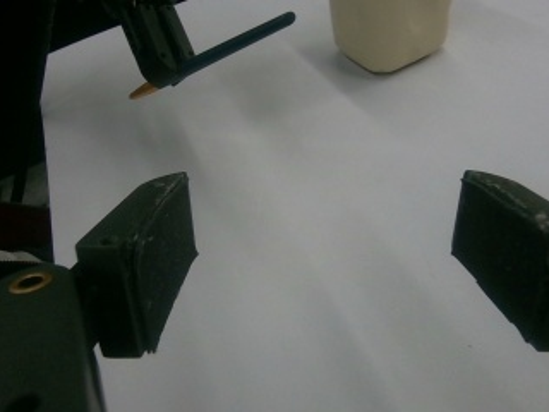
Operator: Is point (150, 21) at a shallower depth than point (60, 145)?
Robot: yes
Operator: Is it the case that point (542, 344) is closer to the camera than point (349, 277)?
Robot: yes
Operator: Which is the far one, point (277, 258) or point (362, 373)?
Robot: point (277, 258)
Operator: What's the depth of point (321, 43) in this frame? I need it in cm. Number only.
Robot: 37.0
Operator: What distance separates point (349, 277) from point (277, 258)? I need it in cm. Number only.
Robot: 4.5
